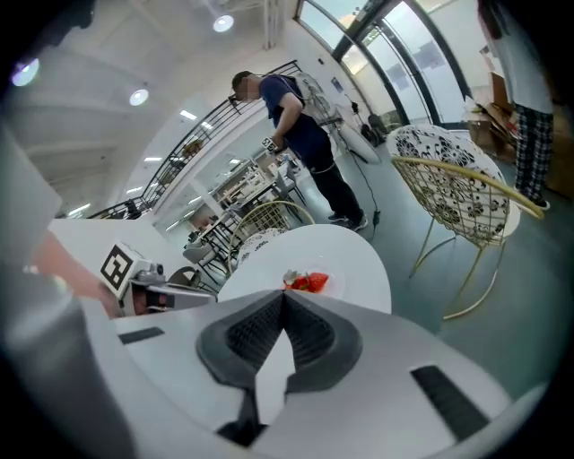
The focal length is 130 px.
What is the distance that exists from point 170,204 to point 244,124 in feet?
12.907

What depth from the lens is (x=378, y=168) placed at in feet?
6.159

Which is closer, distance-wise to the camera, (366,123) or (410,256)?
(410,256)

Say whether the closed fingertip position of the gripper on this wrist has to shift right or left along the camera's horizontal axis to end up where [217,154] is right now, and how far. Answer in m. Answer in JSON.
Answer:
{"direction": "left", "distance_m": 2.173}

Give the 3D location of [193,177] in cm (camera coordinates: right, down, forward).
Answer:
(-317.6, -166.0, 394.7)

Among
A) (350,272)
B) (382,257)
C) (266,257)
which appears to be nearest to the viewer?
(350,272)

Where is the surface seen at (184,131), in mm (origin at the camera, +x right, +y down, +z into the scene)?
(-3357, -3135, 3272)

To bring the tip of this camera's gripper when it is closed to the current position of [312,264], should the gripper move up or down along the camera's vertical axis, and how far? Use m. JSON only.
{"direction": "down", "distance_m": 0.033}

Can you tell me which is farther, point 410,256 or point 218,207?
point 218,207

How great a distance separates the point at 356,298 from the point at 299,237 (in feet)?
0.866

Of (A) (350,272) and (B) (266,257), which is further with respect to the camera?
(B) (266,257)

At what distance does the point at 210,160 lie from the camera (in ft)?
12.371

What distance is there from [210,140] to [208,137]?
0.516 ft

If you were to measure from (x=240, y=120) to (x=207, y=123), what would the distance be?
3.847ft

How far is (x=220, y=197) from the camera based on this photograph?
4.582 metres

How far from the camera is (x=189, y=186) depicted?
161.90 inches

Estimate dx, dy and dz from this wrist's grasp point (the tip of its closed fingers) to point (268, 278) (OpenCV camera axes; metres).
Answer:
(-0.041, 0.087, 0.245)

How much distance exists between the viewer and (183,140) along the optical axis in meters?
3.440

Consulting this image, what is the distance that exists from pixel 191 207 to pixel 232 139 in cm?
300.9

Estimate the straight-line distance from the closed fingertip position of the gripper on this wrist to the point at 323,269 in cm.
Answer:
18.6

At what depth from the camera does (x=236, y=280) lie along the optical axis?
1.429 ft

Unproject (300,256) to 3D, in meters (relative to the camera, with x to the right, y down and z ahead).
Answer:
(0.037, 0.078, 0.344)

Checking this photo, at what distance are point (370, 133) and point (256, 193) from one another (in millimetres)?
3218

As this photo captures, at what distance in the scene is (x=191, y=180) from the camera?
157.13 inches

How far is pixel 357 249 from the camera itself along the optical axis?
0.253m

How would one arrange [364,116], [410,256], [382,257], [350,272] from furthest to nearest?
[364,116] → [382,257] → [410,256] → [350,272]

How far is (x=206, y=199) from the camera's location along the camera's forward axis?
4335 mm
